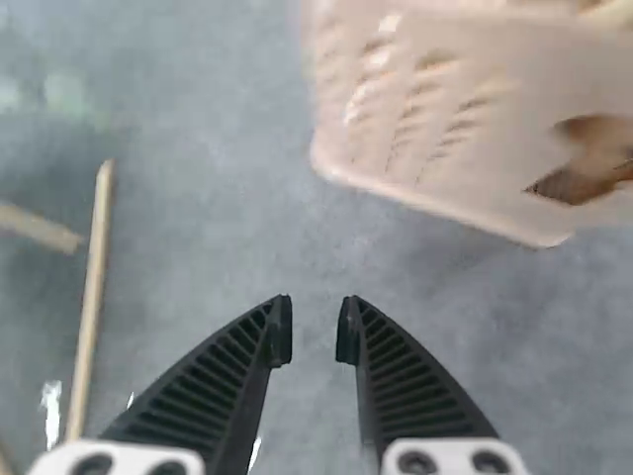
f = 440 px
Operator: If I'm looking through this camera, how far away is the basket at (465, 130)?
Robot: Approximately 14.3 cm.
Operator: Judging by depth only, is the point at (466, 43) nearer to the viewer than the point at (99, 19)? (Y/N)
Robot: Y.
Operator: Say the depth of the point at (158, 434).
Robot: Approximately 8.0 cm.
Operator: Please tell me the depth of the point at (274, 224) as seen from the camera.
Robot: Approximately 23.8 cm.
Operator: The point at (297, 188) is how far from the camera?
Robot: Approximately 24.2 cm.
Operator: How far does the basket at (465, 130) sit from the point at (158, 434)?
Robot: Approximately 12.0 cm.
